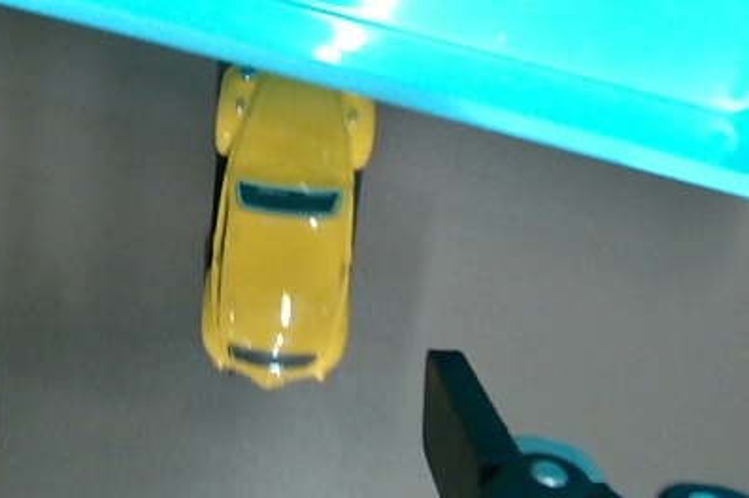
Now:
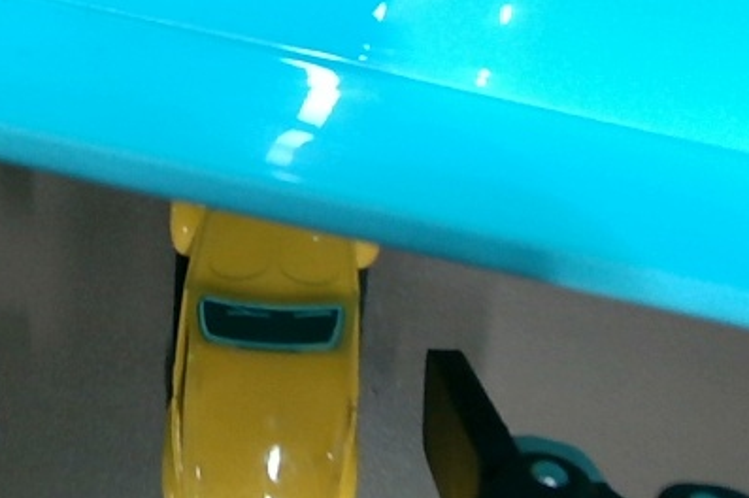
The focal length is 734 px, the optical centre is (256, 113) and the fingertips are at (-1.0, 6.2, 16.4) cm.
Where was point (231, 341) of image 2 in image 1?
[259, 209]
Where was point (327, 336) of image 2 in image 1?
[329, 208]
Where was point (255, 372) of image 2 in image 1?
[275, 233]
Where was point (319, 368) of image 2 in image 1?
[322, 231]
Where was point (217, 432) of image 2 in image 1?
[247, 279]
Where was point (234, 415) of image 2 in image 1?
[259, 266]
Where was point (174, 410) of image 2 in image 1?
[214, 268]
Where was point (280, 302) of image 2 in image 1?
[295, 185]
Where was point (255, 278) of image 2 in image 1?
[278, 167]
